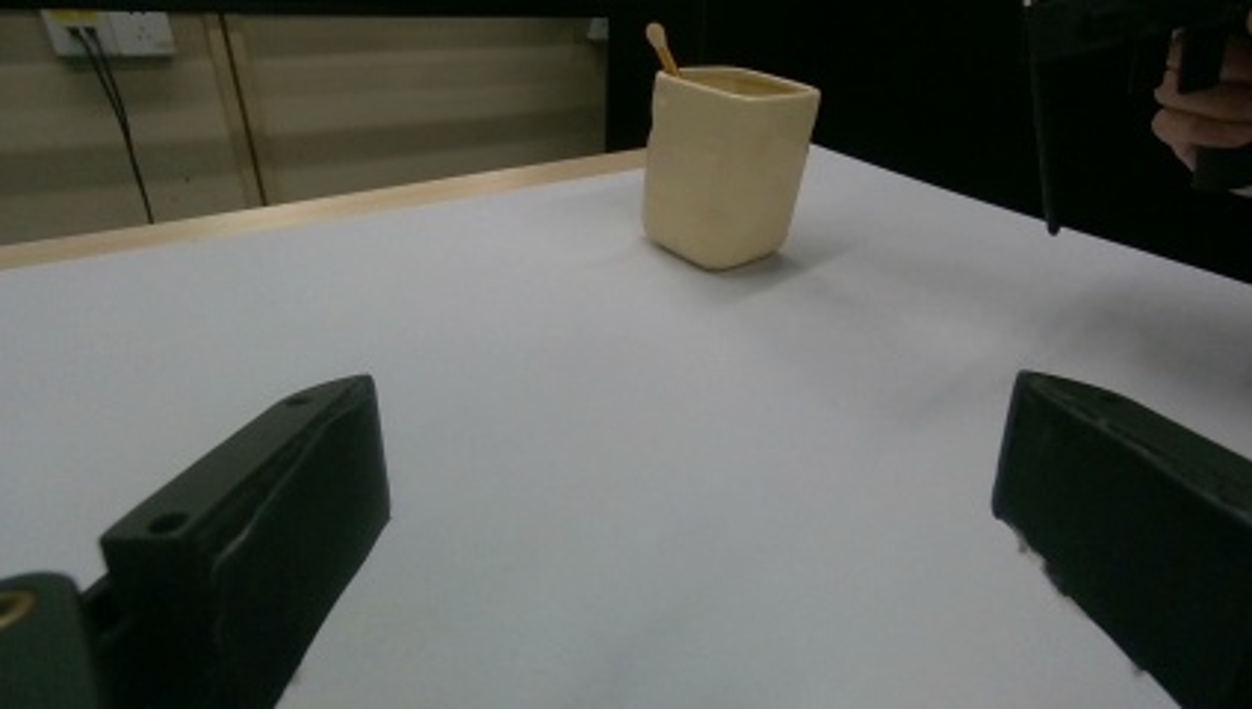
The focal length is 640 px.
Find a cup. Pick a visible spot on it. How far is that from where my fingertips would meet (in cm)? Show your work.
Where the fingertips would meet: pixel (681, 397), depth ≈ 11.4 cm
Cup: pixel (727, 166), depth ≈ 37.4 cm
Forward = object depth - fingertip depth = 37.4 - 11.4 = 26.0 cm
Right of the fingertips ≈ 4.9 cm
Down from the fingertips ≈ -11.7 cm
Distance = √(forward² + right² + down²) = √(26.0² + 4.9² + (-11.7)²) = 28.9 cm
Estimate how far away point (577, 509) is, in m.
0.24
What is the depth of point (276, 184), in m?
1.42
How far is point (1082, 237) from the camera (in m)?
0.54
